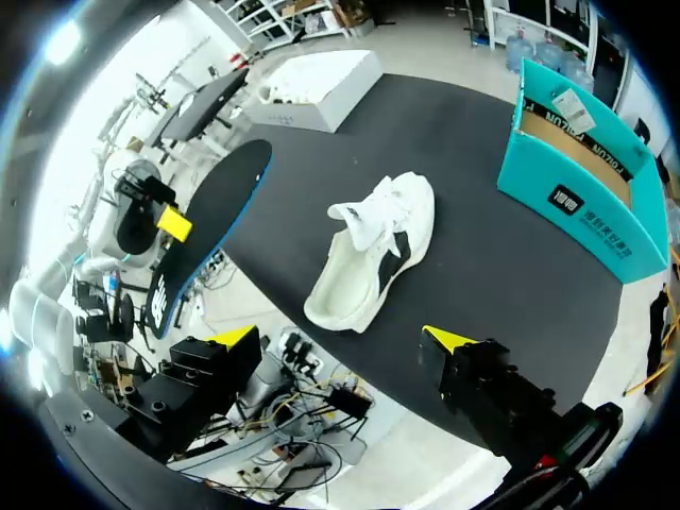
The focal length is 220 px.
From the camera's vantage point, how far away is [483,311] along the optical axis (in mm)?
297

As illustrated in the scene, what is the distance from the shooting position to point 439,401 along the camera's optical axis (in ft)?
0.921

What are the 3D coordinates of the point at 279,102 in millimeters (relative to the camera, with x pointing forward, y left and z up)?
(527, 177, 424)

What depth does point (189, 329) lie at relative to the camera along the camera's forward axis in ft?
5.268

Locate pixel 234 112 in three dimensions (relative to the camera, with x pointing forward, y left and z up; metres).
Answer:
(2.538, 1.558, 2.006)

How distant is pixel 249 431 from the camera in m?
0.768

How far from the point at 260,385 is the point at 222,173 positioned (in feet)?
3.290

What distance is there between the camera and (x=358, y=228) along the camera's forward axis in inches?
10.11

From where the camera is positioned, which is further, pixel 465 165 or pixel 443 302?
pixel 465 165

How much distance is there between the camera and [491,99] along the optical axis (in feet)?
1.243

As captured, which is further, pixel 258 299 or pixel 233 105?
pixel 233 105

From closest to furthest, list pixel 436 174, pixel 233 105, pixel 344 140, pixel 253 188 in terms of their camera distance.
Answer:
pixel 253 188
pixel 436 174
pixel 344 140
pixel 233 105

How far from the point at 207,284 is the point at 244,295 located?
484 millimetres

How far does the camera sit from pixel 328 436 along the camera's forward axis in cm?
75.1

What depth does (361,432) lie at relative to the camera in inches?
32.94

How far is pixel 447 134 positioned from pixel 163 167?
4.024 meters

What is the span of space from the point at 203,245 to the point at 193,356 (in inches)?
5.61

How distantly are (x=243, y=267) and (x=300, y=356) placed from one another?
717mm

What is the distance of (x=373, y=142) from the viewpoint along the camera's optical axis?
461 mm

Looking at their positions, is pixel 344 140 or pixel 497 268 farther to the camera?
pixel 344 140

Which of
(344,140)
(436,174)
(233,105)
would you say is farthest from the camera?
(233,105)

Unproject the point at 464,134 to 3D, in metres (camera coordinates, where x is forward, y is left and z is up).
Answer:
(0.385, -0.264, 0.250)

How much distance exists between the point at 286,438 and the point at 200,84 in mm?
5124
